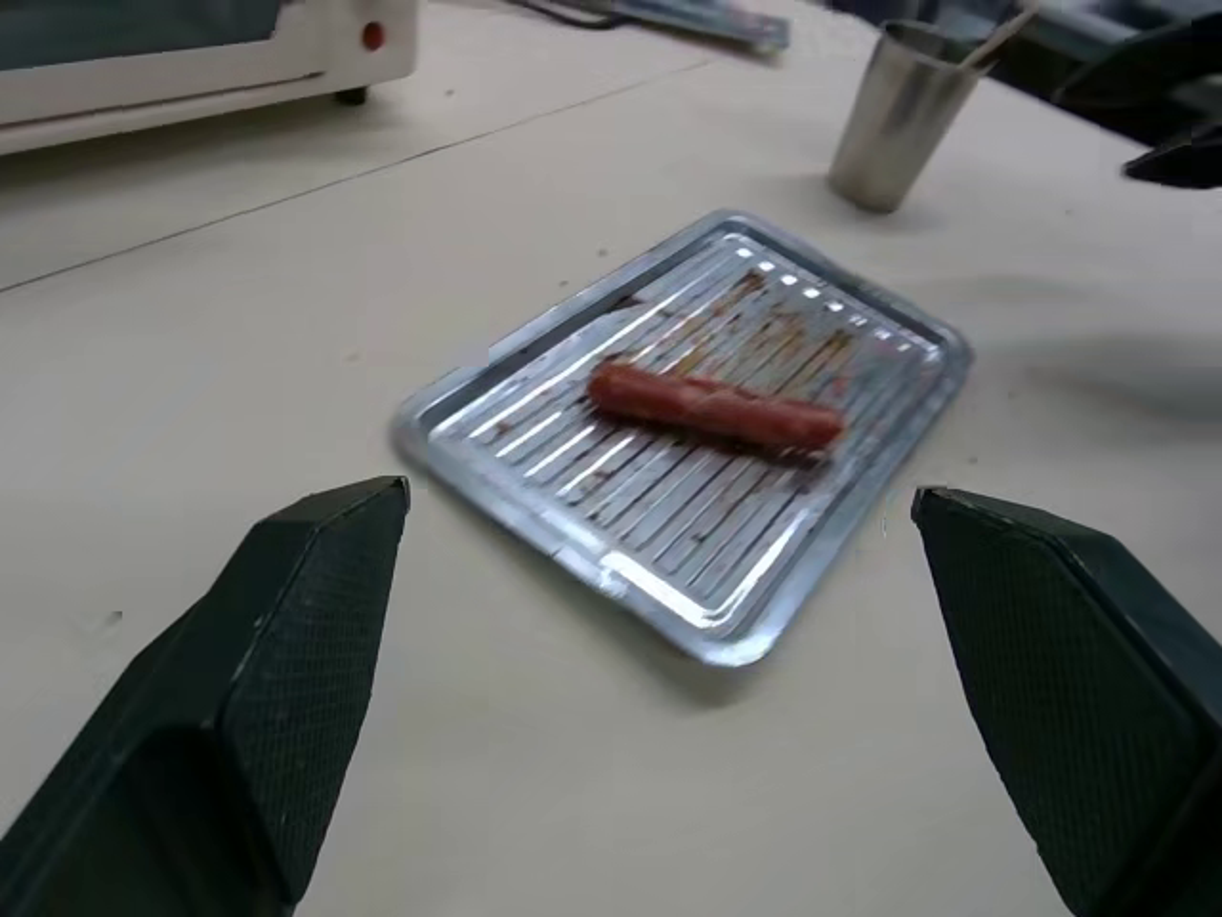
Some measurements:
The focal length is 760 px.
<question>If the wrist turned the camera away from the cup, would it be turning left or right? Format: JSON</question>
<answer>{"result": "left"}</answer>
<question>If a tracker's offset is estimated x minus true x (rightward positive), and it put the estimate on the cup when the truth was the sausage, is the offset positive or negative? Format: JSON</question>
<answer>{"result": "positive"}</answer>
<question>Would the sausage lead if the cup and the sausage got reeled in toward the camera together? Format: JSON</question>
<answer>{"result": "yes"}</answer>
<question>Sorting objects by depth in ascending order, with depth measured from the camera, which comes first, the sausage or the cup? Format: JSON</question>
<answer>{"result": "the sausage"}</answer>
